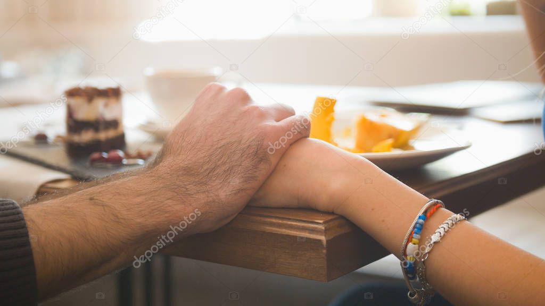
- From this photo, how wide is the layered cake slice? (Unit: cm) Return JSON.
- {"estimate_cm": 7.0}
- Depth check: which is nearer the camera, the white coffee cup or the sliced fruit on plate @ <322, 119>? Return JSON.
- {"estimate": "sliced fruit on plate"}
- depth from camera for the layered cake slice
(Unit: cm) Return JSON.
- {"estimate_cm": 107.0}
